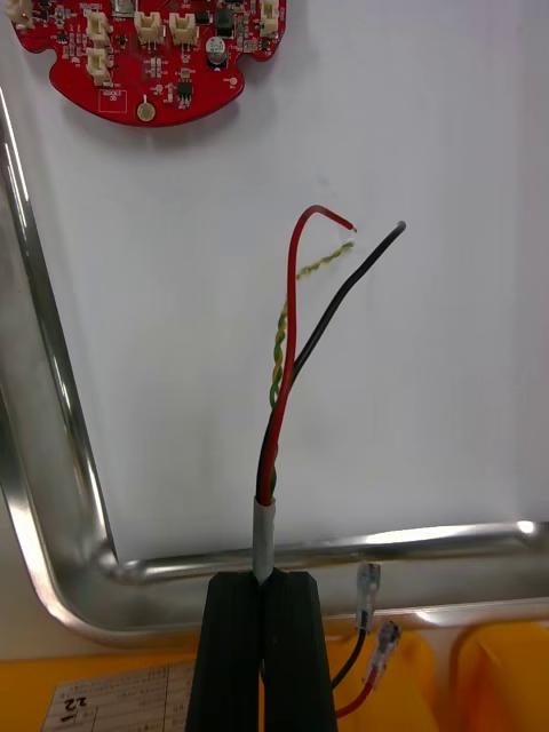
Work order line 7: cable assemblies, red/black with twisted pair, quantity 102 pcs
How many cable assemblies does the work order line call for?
It calls for 102 pcs.

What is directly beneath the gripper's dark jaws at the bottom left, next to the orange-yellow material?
A sheet of printed paper

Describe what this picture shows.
A dark gripper holds a cable with red, black and twisted green and yellow wires over a metal-rimmed tray with a white surface, with part of a red board at the top.

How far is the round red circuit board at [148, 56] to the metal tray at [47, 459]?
It comes to 6.1 in.

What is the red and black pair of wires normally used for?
Carrying electrical power

